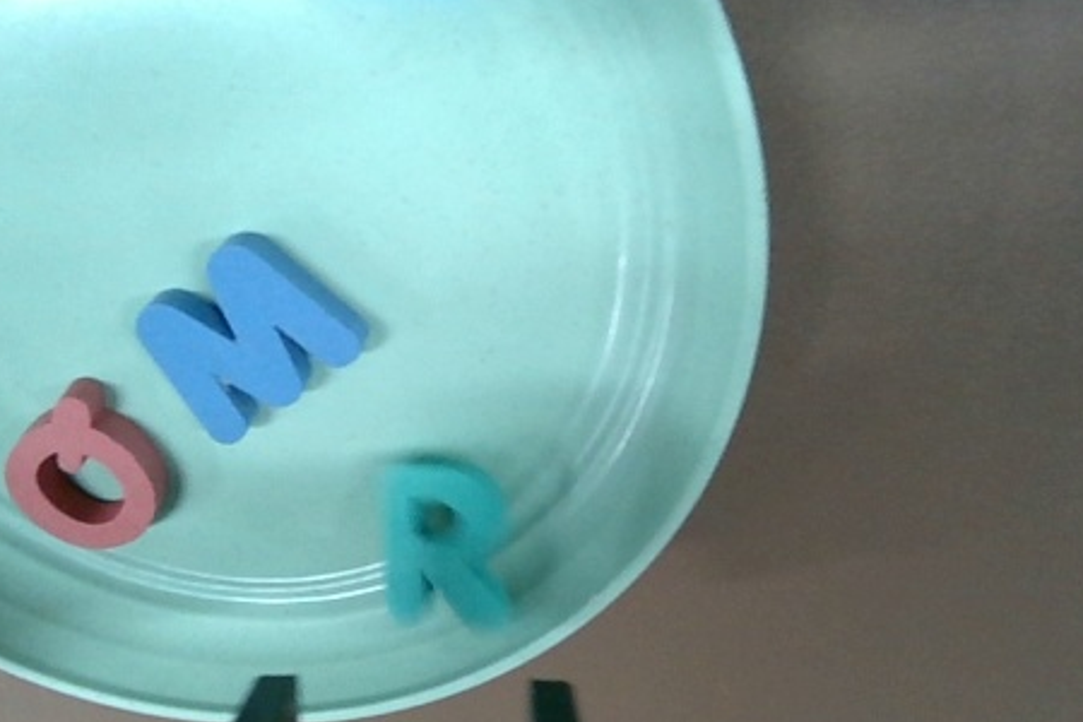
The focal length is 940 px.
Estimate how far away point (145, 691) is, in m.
0.204
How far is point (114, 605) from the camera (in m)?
0.210
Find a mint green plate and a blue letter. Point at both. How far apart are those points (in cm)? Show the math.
Mint green plate: pixel (20, 61), depth ~ 15.9 cm
Blue letter: pixel (229, 359), depth ~ 17.6 cm
Offset in the image plane ~ 5.9 cm
Depth offset = 17.6 - 15.9 = 1.7 cm
Total distance = sqrt(offset in the image plane**2 + depth offset**2) = sqrt(5.9**2 + 1.7**2) = 6.1 cm
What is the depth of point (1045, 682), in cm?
22.0
